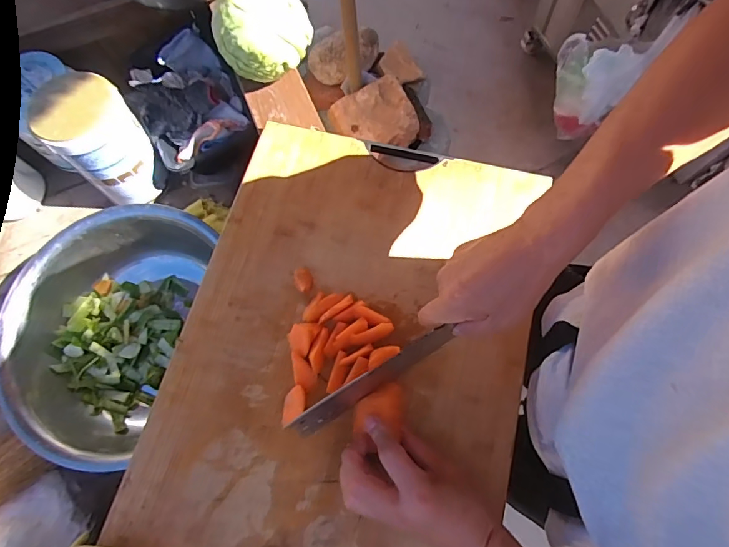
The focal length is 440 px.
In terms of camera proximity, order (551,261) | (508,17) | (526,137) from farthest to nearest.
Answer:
1. (508,17)
2. (526,137)
3. (551,261)

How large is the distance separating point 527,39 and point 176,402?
161.3 centimetres

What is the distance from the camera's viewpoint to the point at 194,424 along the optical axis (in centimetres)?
44.5

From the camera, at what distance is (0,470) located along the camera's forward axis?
0.58m

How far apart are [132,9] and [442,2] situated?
1.35 meters

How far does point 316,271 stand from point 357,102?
0.61m

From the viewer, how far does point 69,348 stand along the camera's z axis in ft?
2.11

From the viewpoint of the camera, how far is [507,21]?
5.326 feet

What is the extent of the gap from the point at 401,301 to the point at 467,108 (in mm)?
1159

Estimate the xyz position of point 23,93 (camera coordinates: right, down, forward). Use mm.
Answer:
(-516, -272, 666)

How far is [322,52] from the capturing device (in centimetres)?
104.7

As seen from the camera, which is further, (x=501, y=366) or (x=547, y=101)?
(x=547, y=101)

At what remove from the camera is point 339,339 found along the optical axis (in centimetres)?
44.1

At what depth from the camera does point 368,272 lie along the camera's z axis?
490 mm

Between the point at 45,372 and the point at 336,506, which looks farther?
the point at 45,372

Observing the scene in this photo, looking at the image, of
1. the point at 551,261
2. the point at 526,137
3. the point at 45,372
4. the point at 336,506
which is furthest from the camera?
the point at 526,137

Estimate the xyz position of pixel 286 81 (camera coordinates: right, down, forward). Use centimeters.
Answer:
(-10.6, -26.1, 60.2)

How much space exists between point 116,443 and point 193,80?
1.825 feet

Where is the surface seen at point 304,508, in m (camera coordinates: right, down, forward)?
(-0.056, 0.219, 0.413)

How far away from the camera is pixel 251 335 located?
18.62 inches

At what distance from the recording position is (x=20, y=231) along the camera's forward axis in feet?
2.51

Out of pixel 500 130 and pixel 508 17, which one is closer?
pixel 500 130

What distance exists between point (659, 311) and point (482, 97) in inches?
53.98
